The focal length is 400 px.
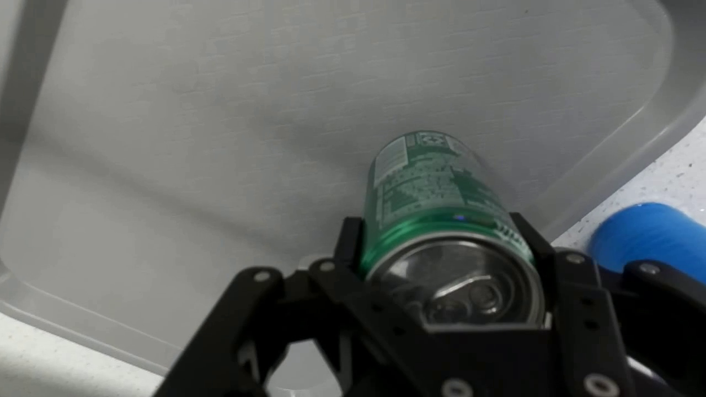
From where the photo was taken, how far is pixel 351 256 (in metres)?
0.134

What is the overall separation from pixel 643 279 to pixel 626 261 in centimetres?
13.9

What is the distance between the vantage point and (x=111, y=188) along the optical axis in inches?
9.72

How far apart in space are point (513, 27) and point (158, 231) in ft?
0.790

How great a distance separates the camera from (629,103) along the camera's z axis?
21.3cm

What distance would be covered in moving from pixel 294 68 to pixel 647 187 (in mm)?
219

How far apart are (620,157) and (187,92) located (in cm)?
23.7

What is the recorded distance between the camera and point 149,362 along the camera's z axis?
31.7 centimetres

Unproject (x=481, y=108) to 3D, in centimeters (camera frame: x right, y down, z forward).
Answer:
(6.7, -4.6, 21.6)

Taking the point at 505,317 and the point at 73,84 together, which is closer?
the point at 505,317

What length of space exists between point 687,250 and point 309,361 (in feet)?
0.869

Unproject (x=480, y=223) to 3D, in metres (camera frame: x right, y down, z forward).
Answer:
(0.039, 0.009, 0.126)

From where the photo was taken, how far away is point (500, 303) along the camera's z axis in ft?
0.429

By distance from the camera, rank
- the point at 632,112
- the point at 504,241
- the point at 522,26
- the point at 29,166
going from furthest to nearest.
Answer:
the point at 29,166 → the point at 632,112 → the point at 522,26 → the point at 504,241

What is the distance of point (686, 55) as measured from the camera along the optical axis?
0.646 feet

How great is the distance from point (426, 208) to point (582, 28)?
135mm

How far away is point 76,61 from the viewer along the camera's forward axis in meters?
0.207

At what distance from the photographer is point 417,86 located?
211 millimetres

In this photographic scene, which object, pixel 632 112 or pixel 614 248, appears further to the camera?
pixel 614 248

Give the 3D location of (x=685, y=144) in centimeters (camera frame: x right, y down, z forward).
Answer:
(18.6, -2.8, 22.8)

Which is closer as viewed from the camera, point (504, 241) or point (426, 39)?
point (504, 241)

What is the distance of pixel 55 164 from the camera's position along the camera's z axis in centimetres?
23.9

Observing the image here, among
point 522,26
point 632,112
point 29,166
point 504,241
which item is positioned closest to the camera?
point 504,241
